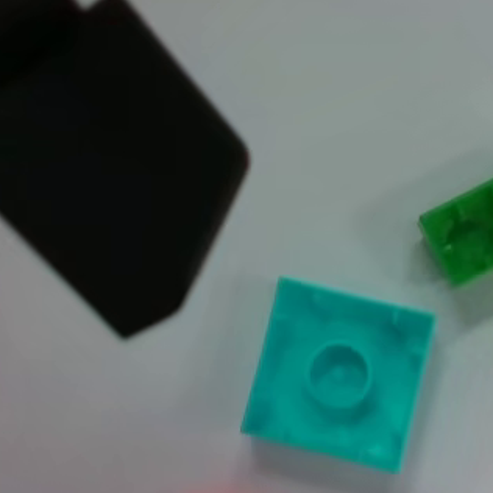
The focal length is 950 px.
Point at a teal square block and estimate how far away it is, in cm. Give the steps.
Position in the image: (344, 358)
Edges: (262, 355), (417, 394)
Size in pixels = √((417 − 262)² + (394 − 355)²) = 160 px
Actual size ≈ 3.1 cm
Depth = focal length × actual size / size in pixels = 950 × 3.1 / 160 = 18.4 cm
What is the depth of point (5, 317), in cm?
19.9
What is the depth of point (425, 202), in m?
0.20
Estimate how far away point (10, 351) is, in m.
0.20
